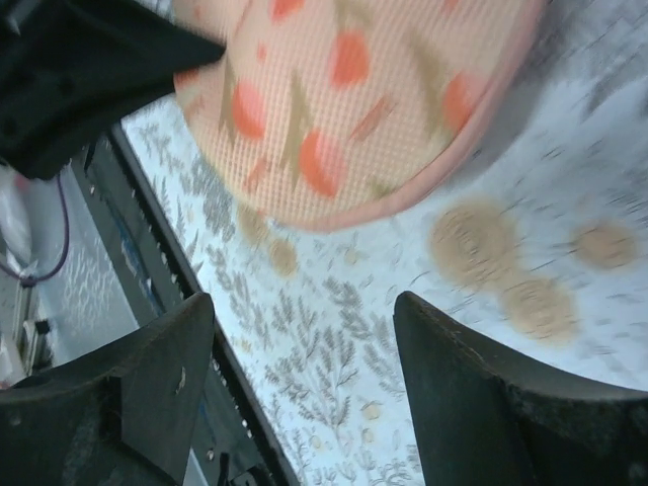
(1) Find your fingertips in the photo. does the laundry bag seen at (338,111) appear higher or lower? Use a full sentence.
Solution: The laundry bag seen at (338,111) is higher in the photo.
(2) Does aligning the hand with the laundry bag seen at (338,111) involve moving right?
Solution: Yes.
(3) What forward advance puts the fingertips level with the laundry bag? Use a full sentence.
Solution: The gripper's remaining advance to be level with the laundry bag is 2.9 inches.
